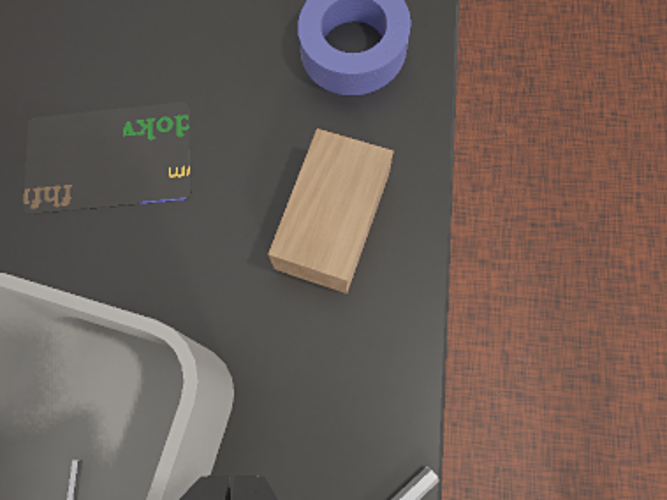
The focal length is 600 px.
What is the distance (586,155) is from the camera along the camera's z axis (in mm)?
1272

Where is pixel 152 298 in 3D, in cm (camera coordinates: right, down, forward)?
(-8.6, 2.3, 27.7)

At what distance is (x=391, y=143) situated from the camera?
0.298 metres

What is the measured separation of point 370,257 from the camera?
28.1 cm

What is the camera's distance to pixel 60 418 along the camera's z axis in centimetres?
25.8

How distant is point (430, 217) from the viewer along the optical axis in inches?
11.27

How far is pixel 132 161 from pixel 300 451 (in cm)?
16.4

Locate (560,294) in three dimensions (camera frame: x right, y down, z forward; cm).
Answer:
(43.5, 8.8, 119.0)

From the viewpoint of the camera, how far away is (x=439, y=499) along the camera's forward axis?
25.1 cm

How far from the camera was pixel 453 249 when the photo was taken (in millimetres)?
1219

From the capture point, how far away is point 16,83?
0.311m
